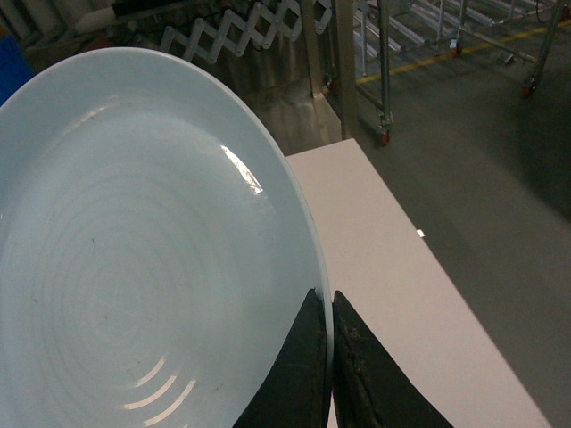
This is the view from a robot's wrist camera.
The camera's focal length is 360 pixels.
At what distance from the camera does the blue tray located at (134, 259) appear?
A: 13.3 centimetres
B: 8.6 centimetres
A
Work out how far the surface at (201, 104) is from the camera's viewpoint.
A: 17.1 centimetres
B: 25.4 centimetres
C: 7.7 centimetres
D: 11.5 centimetres
D
Find the distance between the surface at (36, 346) and the camera.
A: 8.3 centimetres
B: 14.2 centimetres
B
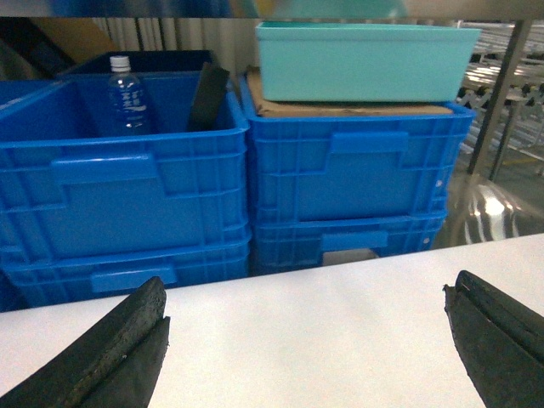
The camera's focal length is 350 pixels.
At what distance from the camera does the bottle located at (126, 93) appear?
A: 62.9 centimetres
B: 115.5 centimetres
A
Work out how far the surface at (454, 288) is from the camera's viewpoint.
A: 2.8 centimetres
B: 5.3 centimetres
C: 1.5 centimetres
D: 10.0 centimetres
D
Find the distance between the surface at (403, 206) and the camera.
A: 53.1 centimetres
B: 141.4 centimetres
C: 230.7 centimetres
D: 86.6 centimetres
A
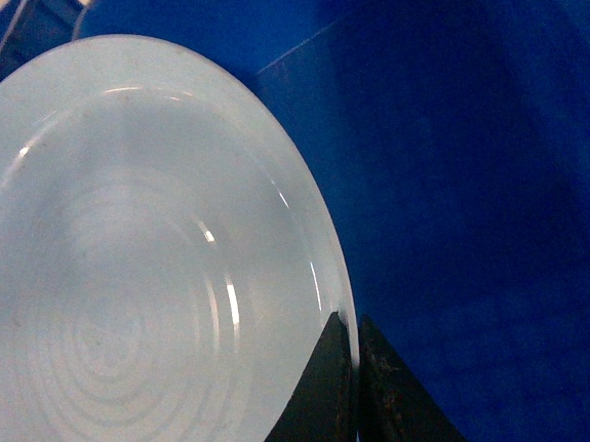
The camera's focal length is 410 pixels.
At what distance from the camera does the blue tray located at (447, 183) appear?
A: 31.2 centimetres
B: 21.4 centimetres
A
Work out how far the surface at (175, 18) is from the camera's viewpoint.
A: 40.2 centimetres
B: 18.7 centimetres
C: 86.5 centimetres
D: 8.7 centimetres
A
Find the distance between the surface at (43, 401) and the camera.
A: 6.8 centimetres
B: 31.0 centimetres
C: 3.2 centimetres
D: 14.5 centimetres
D
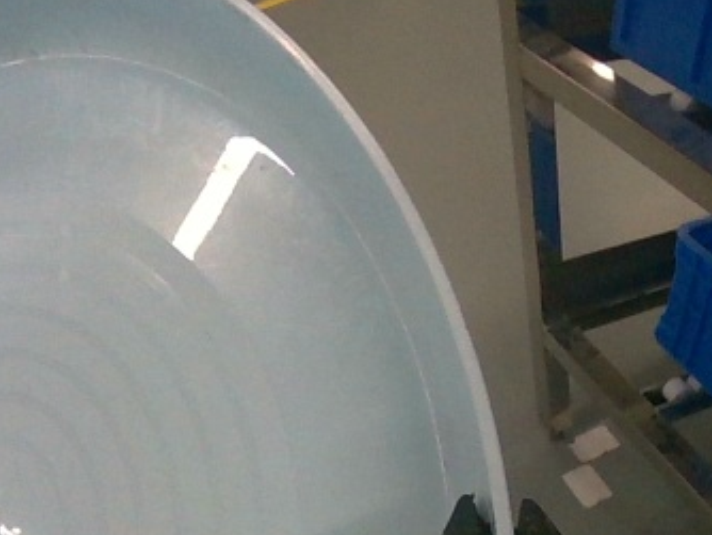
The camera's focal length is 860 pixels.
At what distance from the camera does the surface at (493, 512) appear?
A: 14.5 centimetres
B: 8.5 centimetres
B
Work out how far the surface at (261, 124) is from the camera's viewpoint.
A: 11.7 centimetres
B: 7.3 centimetres
A
Find the distance between the surface at (431, 265) and the camera.
A: 9.0 centimetres
B: 17.1 centimetres
A
